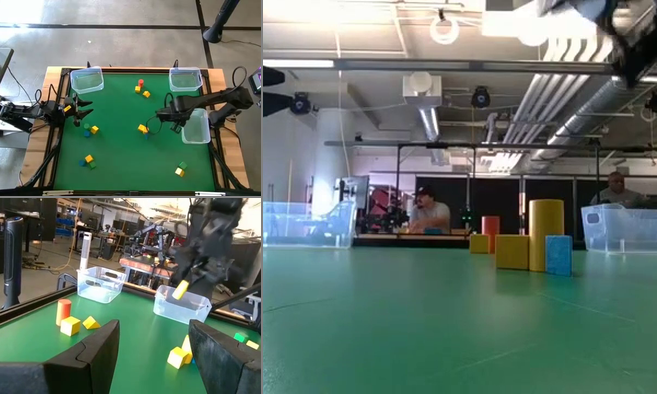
### Give the 3D distance separating the red cylinder seen at (63, 308) and the green counter seen at (128, 315). (Unit: cm) No need to be exact. Number only.
22

### Give the 3D distance separating the spot at pixel (58, 255) and the yellow cylinder seen at (181, 289). (Unit: cm) No need to be exact. Number only.
474

### Give the 3D distance separating the spot at pixel (83, 281) and the spot at pixel (6, 246). (Unit: cm) No need to be exact. Number only.
153

### Give the 3D distance separating the spot at pixel (35, 307) and the spot at pixel (227, 348). (Unit: cm) No need to be exact. Number only.
53

